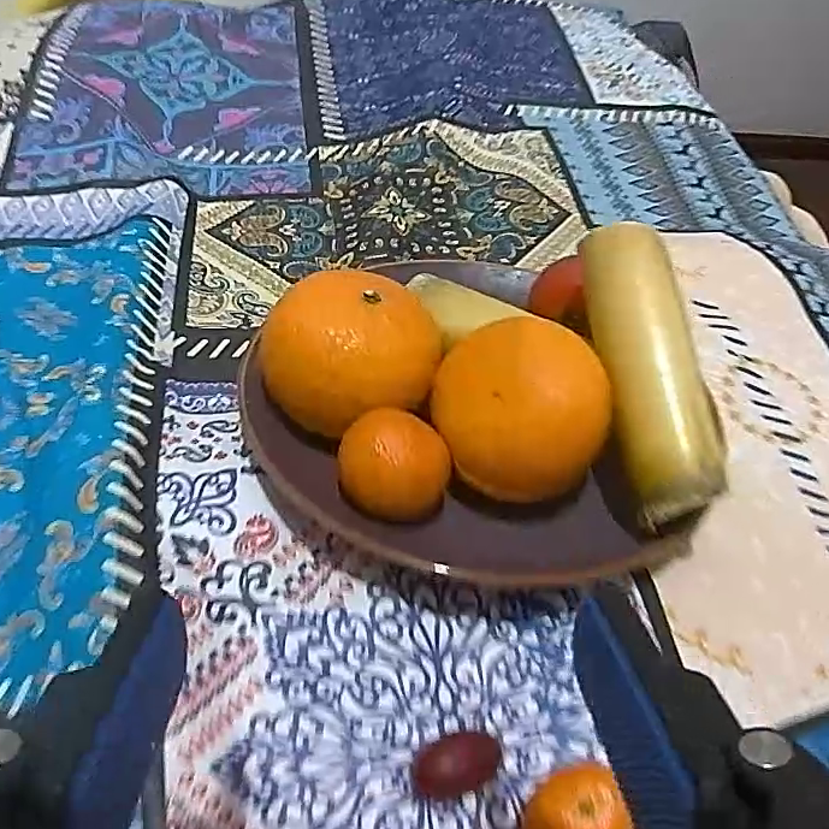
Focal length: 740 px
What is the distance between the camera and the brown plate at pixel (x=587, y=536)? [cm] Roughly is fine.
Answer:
25 cm
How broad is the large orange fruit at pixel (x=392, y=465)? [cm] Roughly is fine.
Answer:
4 cm
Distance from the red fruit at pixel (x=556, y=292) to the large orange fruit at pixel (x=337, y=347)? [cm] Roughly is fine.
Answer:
11 cm
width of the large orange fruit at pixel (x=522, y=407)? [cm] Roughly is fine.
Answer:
6 cm
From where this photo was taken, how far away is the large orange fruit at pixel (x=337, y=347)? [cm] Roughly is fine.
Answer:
25 cm
